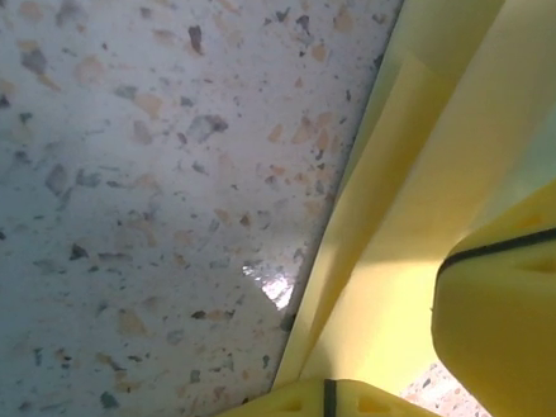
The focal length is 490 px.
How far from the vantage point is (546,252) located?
0.06m

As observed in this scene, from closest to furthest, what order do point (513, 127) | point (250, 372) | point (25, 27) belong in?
point (25, 27)
point (250, 372)
point (513, 127)

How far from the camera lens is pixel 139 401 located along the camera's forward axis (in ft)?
0.25

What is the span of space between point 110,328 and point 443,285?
4.7 cm

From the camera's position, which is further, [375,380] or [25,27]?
[375,380]

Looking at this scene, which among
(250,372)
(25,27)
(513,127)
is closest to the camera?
(25,27)

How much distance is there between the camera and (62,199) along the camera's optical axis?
6.5 cm

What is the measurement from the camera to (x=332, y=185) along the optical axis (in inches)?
3.37

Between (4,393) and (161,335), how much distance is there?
21 mm

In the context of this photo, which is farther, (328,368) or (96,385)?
(328,368)

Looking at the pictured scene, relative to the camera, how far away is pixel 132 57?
66 mm

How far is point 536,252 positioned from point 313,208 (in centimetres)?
3.7

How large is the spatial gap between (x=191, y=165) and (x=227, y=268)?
0.02m

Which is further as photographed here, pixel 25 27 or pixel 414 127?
pixel 414 127

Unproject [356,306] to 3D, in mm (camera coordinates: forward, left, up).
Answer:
(93, -15, -19)

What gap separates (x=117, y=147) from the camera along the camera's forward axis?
0.220 ft

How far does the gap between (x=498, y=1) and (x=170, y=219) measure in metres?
0.08

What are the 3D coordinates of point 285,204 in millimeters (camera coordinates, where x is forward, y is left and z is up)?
(82, -1, 1)

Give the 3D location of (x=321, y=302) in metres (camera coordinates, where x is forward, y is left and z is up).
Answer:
(0.089, -0.008, -0.017)

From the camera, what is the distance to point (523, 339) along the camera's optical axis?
57 millimetres

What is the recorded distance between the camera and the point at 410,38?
0.288ft

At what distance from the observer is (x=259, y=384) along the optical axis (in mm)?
86

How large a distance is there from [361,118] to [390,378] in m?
0.06
